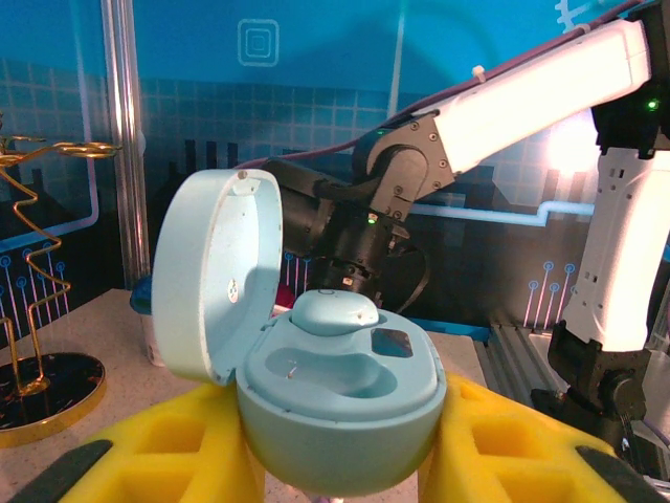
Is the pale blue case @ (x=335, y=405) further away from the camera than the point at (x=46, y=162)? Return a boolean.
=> false
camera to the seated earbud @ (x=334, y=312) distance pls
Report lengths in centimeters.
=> Looks like 9.0 centimeters.
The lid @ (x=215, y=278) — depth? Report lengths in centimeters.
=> Its depth is about 8.2 centimeters.
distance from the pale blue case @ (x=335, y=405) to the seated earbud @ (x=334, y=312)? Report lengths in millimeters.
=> The distance is about 29 millimeters.
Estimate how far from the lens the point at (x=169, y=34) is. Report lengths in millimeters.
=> 724 millimeters or so.
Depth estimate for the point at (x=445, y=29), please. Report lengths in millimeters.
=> Around 654 millimeters.
